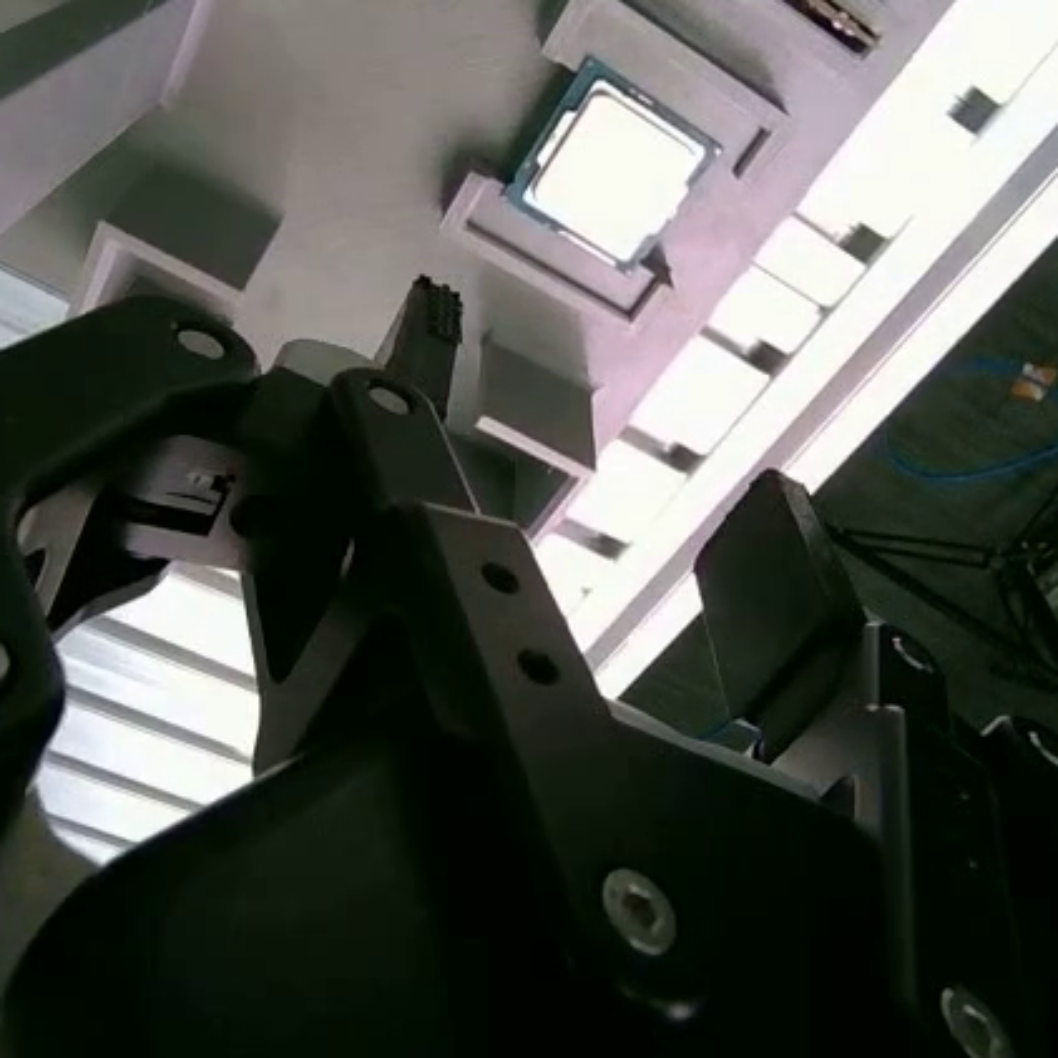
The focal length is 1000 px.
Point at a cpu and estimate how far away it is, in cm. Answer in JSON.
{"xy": [609, 164], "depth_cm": 22.9}
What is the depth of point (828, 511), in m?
1.395
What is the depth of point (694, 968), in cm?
6.5
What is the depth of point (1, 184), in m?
0.150
